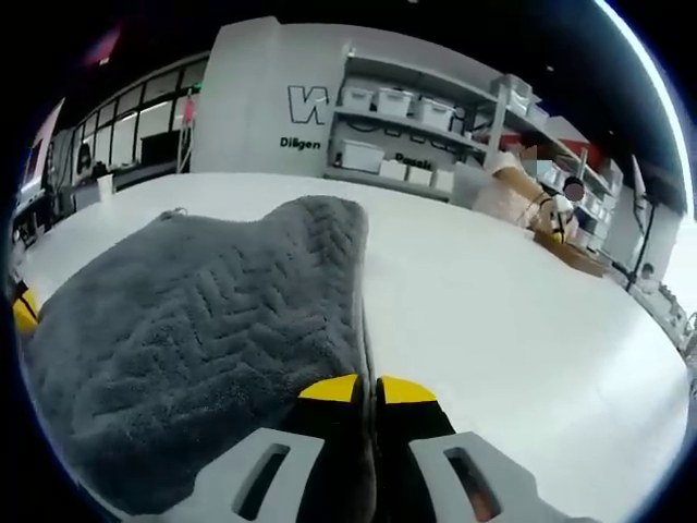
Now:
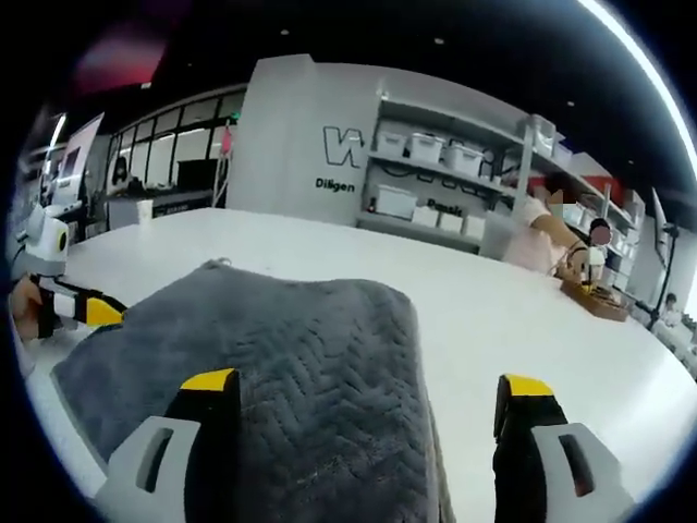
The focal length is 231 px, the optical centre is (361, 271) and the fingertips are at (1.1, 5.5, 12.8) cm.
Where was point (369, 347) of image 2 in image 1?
[301, 264]
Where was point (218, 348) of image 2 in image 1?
[151, 287]
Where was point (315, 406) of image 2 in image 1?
[222, 328]
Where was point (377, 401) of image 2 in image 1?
[296, 323]
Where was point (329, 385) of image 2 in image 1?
[244, 305]
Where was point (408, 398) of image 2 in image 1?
[338, 322]
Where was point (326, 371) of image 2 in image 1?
[242, 288]
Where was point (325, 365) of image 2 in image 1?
[242, 281]
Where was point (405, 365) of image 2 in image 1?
[340, 287]
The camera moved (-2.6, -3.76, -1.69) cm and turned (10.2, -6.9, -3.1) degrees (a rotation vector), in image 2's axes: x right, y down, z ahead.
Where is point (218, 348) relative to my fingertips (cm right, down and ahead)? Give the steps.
In image 1: (151, 287)
Lens distortion: too large to triangulate
Estimated depth: about 17.5 cm
Right of the camera: about -13.3 cm
Down from the camera: about 7.1 cm
From the fingertips = (right, down, depth) - fingertips = (-13.3, 7.1, 17.5) - (1.1, 5.5, 12.8) = (-14.4, 1.6, 4.7) cm
Between the fingers? no
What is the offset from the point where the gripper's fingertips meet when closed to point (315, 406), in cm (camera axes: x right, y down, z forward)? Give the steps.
In image 1: (222, 328)
Lens distortion: too large to triangulate
Estimated depth: about 13.5 cm
Right of the camera: about -3.2 cm
Down from the camera: about 9.2 cm
From the fingertips = (right, down, depth) - fingertips = (-3.2, 9.2, 13.5) - (1.1, 5.5, 12.8) = (-4.3, 3.7, 0.7) cm
Between the fingers? no
